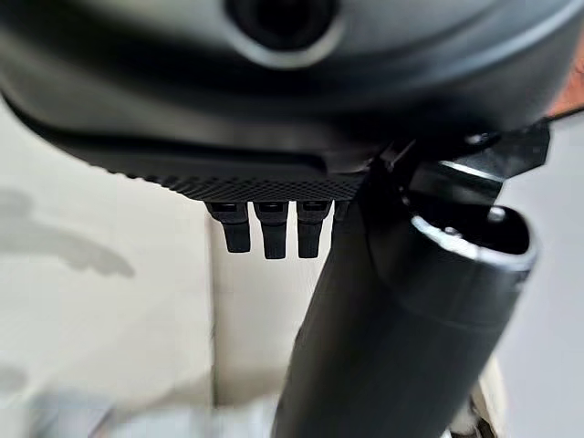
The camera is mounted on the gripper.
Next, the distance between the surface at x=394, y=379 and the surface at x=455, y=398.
Estimated: 1.8 cm.

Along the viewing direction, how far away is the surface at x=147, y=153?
About 6.1 cm from the camera.

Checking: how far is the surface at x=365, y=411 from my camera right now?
Roughly 7.5 cm from the viewpoint.

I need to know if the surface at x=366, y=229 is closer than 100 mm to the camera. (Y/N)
Y

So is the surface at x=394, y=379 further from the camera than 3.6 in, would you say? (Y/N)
N

